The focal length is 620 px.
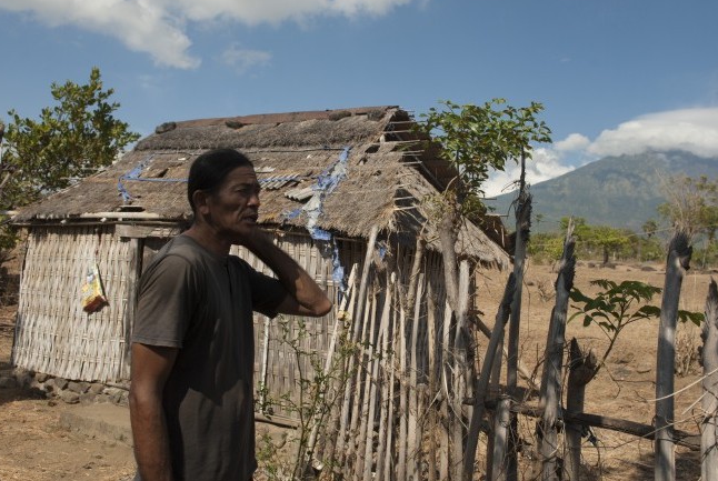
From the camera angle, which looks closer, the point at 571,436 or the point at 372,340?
the point at 571,436

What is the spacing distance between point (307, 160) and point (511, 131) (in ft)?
15.3

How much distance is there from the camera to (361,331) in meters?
4.87

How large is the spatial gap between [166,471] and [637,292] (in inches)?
96.9

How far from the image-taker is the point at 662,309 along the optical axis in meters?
2.38

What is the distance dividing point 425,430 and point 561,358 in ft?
4.50

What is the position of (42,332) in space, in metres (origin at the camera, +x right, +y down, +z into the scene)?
(-4.36, 1.27, 8.85)

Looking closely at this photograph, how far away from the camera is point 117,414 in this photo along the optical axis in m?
7.48

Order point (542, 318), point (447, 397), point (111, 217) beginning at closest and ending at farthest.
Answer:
point (447, 397), point (111, 217), point (542, 318)

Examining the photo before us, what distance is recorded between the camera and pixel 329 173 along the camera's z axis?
24.0ft

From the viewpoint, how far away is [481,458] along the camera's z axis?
5835 mm

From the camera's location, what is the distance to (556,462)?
292 cm

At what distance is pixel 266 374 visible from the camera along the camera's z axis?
6648mm

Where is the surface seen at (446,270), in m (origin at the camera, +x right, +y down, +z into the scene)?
(0.51, 0.17, 3.56)

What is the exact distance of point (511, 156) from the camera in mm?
3755

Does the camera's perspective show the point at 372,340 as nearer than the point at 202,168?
No

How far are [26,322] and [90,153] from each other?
158 inches

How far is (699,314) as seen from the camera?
8.95ft

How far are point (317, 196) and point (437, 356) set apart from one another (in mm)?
3024

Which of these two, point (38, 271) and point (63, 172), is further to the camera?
point (63, 172)

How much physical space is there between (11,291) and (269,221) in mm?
12051

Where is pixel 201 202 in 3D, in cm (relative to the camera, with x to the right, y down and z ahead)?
(-52, -13, 209)

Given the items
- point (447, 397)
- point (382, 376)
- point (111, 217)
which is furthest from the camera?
point (111, 217)
